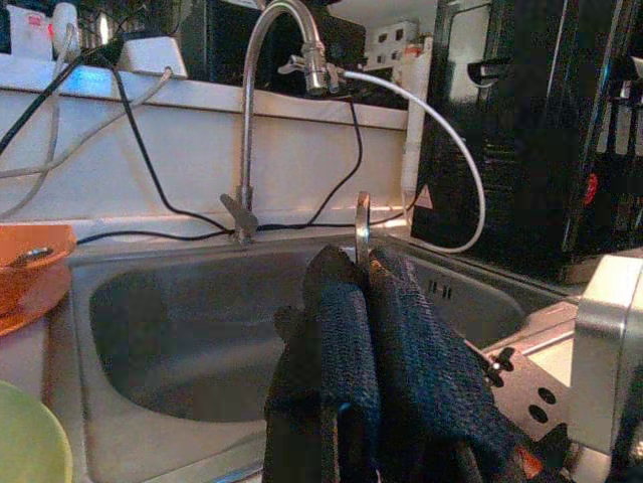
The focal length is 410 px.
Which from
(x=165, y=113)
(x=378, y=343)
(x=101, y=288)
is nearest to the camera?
(x=378, y=343)

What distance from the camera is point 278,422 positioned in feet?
0.199

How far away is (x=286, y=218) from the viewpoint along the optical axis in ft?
2.406

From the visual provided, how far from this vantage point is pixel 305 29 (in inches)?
18.00

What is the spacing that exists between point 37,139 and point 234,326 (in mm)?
349

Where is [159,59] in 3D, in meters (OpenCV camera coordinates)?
(-0.213, -0.234, 0.514)

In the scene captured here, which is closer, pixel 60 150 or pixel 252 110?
pixel 60 150

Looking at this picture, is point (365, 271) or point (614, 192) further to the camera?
point (614, 192)

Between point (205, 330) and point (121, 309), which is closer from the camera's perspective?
point (121, 309)

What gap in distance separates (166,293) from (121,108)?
0.252 m

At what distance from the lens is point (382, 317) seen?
71mm

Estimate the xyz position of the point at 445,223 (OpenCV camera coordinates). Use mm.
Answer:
(200, -32, 681)

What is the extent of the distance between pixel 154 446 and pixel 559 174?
54.2 centimetres

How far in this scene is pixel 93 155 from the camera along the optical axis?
53.2cm

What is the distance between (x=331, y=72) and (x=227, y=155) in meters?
0.245

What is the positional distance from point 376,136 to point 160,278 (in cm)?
47.9

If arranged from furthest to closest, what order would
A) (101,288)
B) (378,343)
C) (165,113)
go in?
(165,113), (101,288), (378,343)

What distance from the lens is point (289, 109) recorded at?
2.139 feet

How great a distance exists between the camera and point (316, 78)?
1.457ft

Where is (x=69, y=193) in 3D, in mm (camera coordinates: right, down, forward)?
(-340, -65, 534)

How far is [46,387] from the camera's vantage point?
26.7cm

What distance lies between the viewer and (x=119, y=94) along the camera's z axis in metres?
0.515

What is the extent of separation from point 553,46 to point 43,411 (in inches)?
24.92
